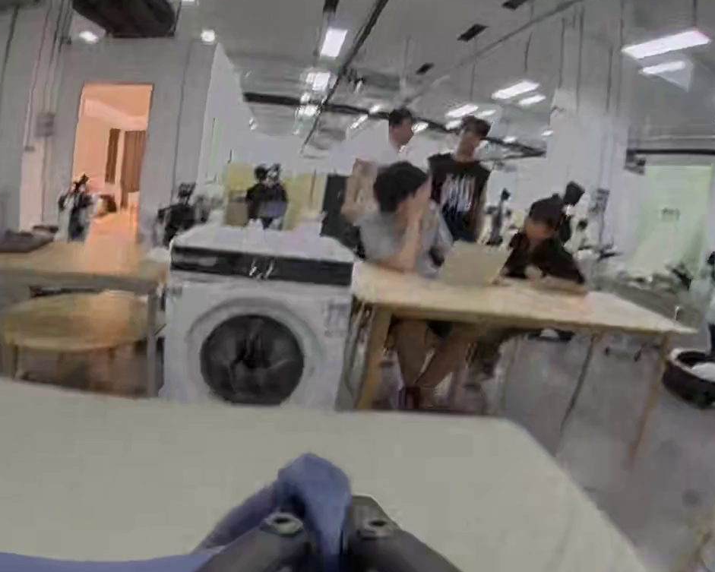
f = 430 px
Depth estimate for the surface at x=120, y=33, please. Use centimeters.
486.7
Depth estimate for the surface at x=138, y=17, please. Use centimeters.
438.5
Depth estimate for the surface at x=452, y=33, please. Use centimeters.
875.4
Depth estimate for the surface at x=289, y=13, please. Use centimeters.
792.6
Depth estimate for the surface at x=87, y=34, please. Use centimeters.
493.9
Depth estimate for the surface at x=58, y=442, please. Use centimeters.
61.8
